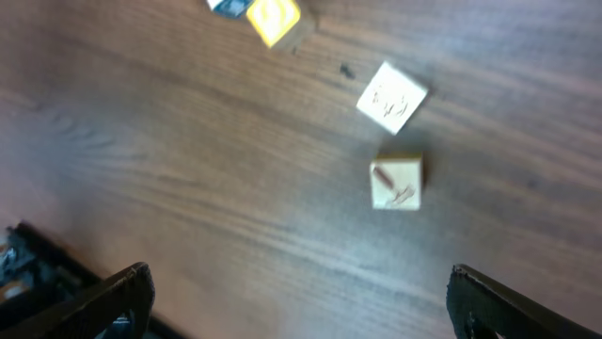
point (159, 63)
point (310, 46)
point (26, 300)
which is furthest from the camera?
point (26, 300)

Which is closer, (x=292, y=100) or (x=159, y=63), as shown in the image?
(x=292, y=100)

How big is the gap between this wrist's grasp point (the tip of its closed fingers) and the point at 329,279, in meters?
0.178

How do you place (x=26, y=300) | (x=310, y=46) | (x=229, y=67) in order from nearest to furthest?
(x=310, y=46)
(x=229, y=67)
(x=26, y=300)

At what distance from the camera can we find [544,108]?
17.3 centimetres

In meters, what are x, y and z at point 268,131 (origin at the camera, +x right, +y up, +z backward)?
(-0.024, 0.030, -0.251)

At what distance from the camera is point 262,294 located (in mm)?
296

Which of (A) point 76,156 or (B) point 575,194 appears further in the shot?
(A) point 76,156

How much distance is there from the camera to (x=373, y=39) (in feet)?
0.660

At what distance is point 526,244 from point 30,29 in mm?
522

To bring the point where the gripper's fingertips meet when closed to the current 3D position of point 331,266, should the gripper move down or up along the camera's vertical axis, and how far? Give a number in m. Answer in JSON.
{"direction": "down", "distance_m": 0.048}

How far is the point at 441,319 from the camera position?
227 millimetres

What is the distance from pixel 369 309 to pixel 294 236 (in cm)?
8.5

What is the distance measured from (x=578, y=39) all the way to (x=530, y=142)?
0.057 meters

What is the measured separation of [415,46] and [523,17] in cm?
5.7

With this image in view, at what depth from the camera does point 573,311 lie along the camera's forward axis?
0.191 meters

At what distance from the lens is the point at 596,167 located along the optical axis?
169 millimetres

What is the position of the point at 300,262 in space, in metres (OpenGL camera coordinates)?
(0.002, -0.083, -0.269)

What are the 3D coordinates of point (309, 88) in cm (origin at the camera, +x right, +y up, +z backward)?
(0.9, 6.0, -22.8)

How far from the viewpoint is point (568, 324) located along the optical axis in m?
0.059

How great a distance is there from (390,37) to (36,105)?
43.1 cm

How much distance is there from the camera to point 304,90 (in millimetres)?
230

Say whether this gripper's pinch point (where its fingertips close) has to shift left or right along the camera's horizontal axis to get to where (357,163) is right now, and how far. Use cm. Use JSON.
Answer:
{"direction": "right", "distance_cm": 4.4}

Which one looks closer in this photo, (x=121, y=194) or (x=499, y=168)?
(x=499, y=168)

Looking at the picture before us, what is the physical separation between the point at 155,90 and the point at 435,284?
294 millimetres

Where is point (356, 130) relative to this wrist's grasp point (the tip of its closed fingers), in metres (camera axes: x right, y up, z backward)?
(0.043, 0.062, -0.126)

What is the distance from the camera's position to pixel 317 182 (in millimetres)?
243
